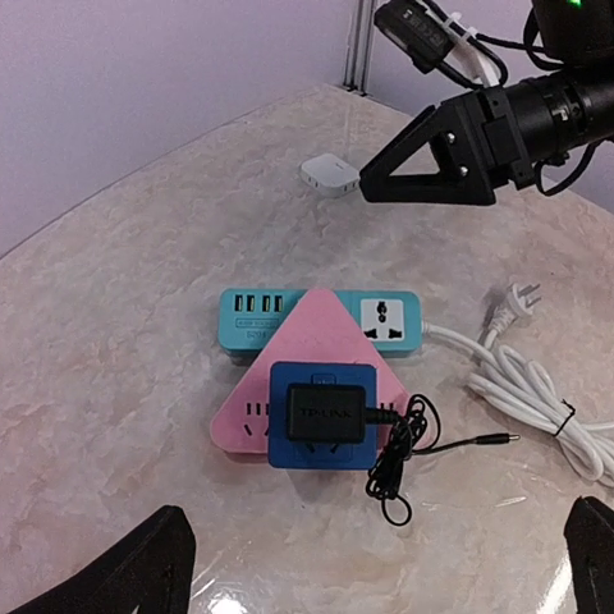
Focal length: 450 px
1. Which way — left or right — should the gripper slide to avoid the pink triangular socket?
Right
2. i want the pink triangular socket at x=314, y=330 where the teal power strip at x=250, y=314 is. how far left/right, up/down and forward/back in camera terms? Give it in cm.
Left by 5.4 cm, up by 1.1 cm, forward by 3.0 cm
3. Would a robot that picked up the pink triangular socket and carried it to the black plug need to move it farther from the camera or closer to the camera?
Closer
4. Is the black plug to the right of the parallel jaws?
No
